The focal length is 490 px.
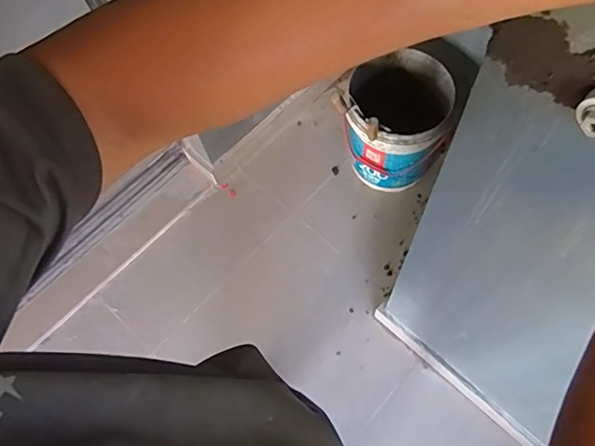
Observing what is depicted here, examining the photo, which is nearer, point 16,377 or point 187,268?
point 16,377

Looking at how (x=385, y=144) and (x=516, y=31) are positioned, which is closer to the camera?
(x=516, y=31)

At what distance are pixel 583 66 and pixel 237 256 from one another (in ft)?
4.520

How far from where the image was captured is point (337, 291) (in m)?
1.552

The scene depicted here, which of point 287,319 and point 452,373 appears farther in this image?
point 287,319

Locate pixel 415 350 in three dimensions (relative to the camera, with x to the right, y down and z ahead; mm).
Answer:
(340, 366, 1385)

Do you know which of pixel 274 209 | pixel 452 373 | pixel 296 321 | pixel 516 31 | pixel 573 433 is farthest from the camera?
pixel 274 209

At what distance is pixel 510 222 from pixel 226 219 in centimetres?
122.2

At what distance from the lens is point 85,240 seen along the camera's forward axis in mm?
1668

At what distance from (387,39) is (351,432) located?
4.424ft

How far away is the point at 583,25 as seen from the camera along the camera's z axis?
335 millimetres

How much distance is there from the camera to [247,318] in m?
1.552

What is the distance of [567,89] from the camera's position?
15.10 inches

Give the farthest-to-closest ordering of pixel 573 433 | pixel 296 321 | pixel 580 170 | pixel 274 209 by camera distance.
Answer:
pixel 274 209
pixel 296 321
pixel 580 170
pixel 573 433

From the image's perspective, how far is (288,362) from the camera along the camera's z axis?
1.441 metres

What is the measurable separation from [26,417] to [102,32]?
0.650ft

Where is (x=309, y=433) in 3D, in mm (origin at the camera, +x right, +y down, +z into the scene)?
(12, 201, 467)

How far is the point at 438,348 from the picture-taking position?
50.44 inches

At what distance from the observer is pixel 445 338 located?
1.169 meters

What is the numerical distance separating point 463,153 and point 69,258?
4.704 feet

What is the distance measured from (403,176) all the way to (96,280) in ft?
3.374

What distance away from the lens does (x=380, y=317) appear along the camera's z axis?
1.459m

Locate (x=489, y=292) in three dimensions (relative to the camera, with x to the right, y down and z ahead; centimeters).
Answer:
(32.7, 11.9, 80.9)
